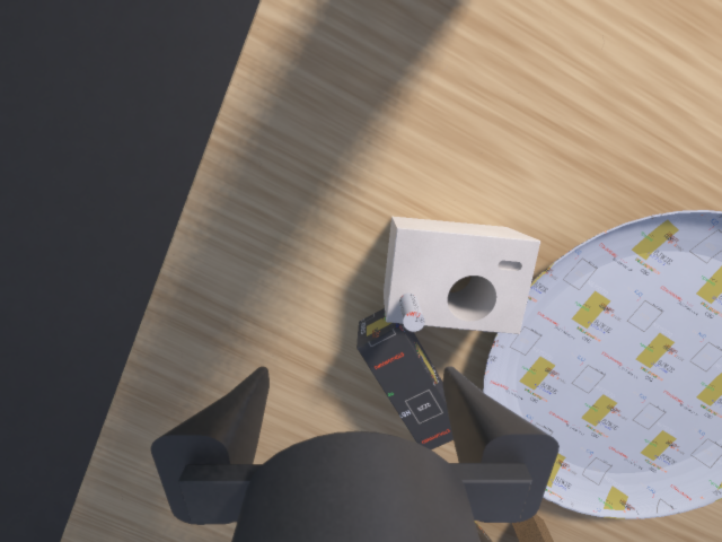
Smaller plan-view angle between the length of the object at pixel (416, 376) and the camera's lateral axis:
60°
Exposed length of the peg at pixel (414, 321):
3cm
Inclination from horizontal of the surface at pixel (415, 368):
1°
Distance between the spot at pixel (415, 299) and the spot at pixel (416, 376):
7cm
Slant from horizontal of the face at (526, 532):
90°
